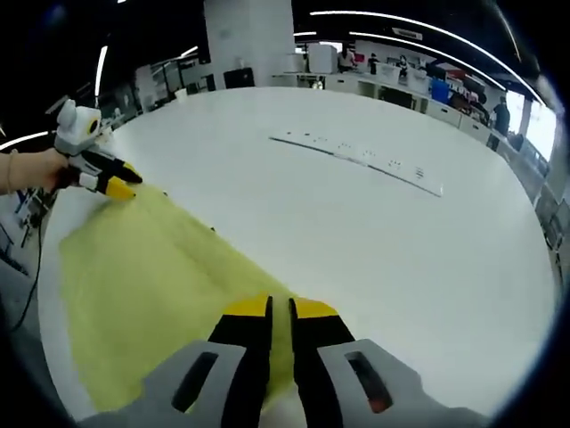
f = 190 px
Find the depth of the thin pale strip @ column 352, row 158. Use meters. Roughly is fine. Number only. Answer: 0.25
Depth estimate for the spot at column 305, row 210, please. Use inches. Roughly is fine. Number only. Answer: 7
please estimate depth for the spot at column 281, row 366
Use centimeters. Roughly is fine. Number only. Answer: 9
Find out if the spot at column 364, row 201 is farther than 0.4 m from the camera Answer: nope
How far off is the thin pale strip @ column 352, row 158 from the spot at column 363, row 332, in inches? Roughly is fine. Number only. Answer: 9
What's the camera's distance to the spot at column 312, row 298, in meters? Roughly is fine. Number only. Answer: 0.12
